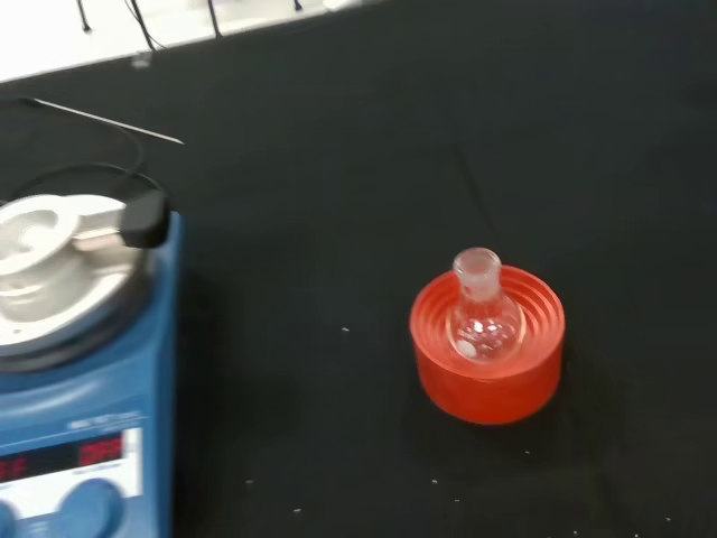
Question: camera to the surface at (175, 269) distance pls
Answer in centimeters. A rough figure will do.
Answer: 50 centimeters

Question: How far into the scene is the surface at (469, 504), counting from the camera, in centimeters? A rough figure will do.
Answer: 40 centimeters

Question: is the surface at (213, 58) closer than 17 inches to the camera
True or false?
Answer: false

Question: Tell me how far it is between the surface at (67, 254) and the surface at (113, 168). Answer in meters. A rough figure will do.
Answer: 0.29 meters

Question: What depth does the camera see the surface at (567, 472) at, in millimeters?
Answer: 403 millimeters

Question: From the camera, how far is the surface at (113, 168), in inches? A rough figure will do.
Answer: 28 inches

